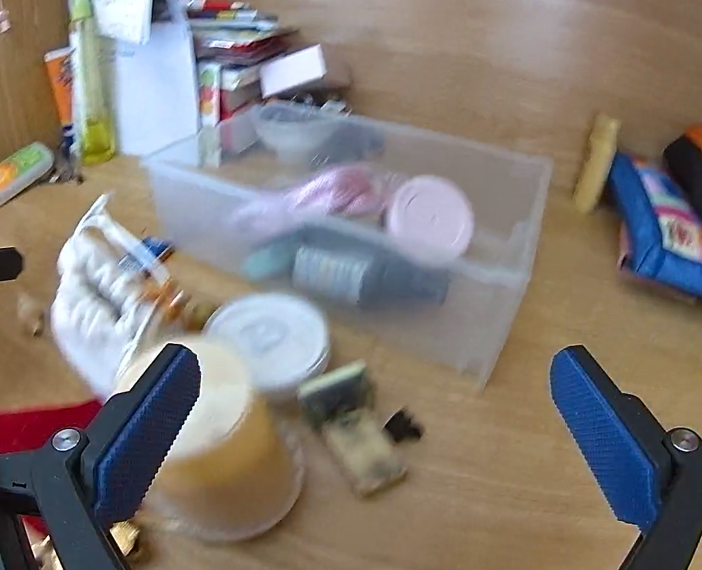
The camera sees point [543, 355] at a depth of 0.240 m.
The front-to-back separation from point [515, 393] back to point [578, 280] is 0.082 m.
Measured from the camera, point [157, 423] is 0.085 m away.
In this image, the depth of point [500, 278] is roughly 0.177 m.
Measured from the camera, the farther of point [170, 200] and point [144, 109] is point [144, 109].
